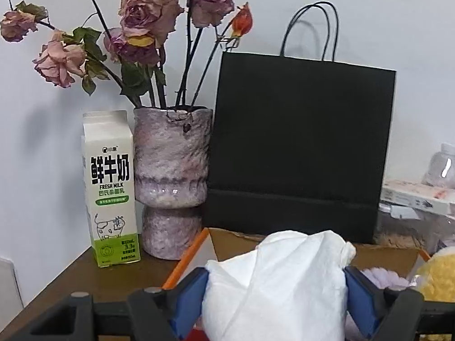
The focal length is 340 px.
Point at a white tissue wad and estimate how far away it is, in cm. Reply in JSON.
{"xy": [274, 302], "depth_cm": 11.7}
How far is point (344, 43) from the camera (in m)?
0.54
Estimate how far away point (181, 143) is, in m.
0.47
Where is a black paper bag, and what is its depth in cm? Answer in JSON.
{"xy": [299, 141], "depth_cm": 47.7}
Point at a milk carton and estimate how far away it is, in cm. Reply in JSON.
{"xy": [109, 137], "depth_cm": 43.9}
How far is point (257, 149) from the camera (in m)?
0.48
